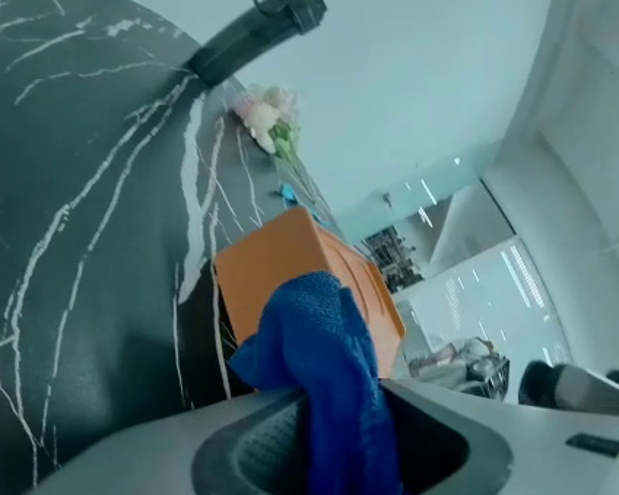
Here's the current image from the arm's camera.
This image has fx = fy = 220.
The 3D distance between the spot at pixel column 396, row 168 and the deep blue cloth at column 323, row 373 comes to 78.4 in.
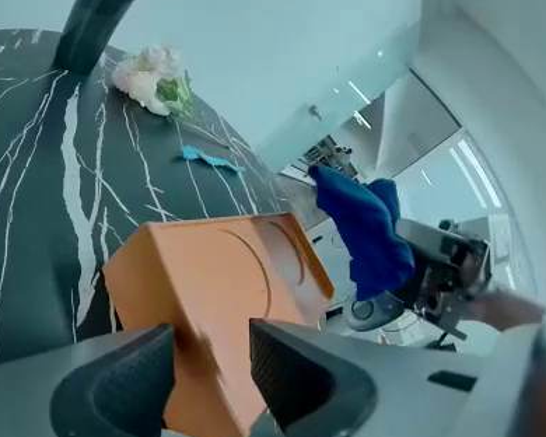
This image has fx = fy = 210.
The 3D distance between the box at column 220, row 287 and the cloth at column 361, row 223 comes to 6.2 in.
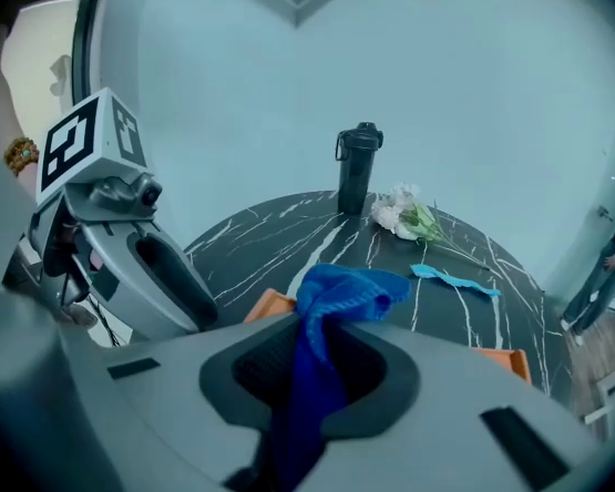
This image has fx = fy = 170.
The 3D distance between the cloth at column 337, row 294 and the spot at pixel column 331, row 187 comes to 40.6 in.
